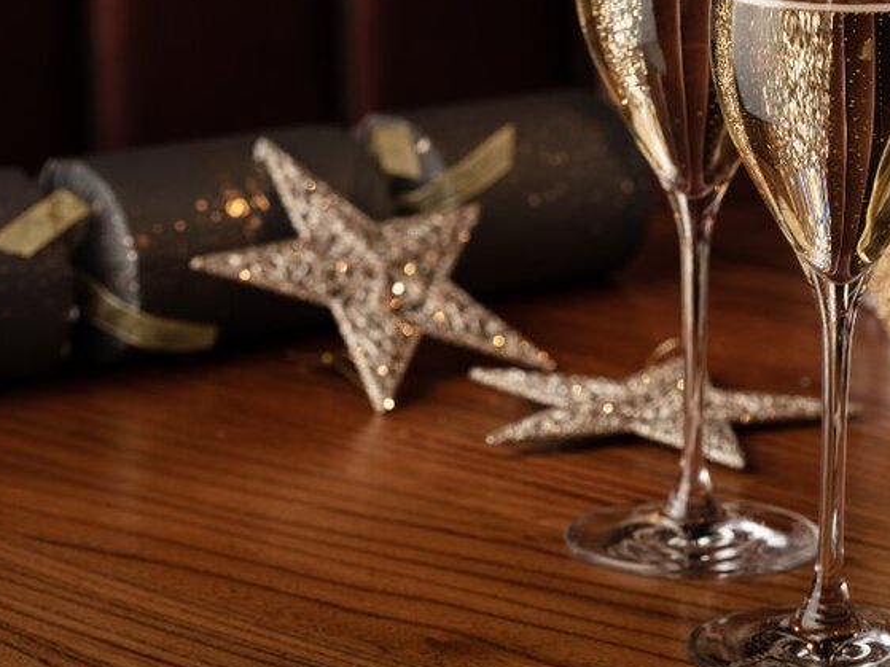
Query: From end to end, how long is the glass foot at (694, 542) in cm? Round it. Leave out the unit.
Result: 7
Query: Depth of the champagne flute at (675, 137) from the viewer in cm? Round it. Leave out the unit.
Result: 86
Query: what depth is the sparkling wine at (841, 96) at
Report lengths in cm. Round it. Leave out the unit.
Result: 74
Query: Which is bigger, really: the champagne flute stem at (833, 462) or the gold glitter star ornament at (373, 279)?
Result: gold glitter star ornament
